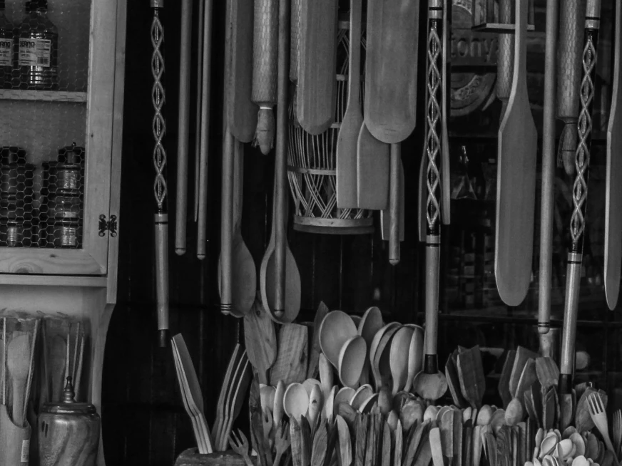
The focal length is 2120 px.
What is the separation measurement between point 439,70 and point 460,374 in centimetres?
71

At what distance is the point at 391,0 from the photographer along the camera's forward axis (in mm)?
4973

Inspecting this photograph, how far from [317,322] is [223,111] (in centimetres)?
59

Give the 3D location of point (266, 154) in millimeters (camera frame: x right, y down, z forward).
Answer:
(-114, -199, 5411)

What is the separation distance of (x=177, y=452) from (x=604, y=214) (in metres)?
1.30

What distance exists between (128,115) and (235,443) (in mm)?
957

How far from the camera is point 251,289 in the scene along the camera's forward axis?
5.20 m

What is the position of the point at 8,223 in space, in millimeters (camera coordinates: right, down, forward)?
(-745, -24, 5211)

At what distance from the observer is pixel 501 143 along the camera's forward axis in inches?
190

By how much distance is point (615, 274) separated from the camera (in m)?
4.86

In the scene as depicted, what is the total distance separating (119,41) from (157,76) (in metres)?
0.13

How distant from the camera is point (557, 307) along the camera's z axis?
17.2 feet

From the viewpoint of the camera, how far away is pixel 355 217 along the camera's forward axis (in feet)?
16.8

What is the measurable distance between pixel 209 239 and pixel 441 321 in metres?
0.68

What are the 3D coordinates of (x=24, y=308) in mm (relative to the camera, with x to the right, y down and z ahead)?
(-733, 193, 5409)

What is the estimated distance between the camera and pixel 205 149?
5.17m

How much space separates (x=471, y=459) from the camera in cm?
471

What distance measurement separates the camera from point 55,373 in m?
5.28
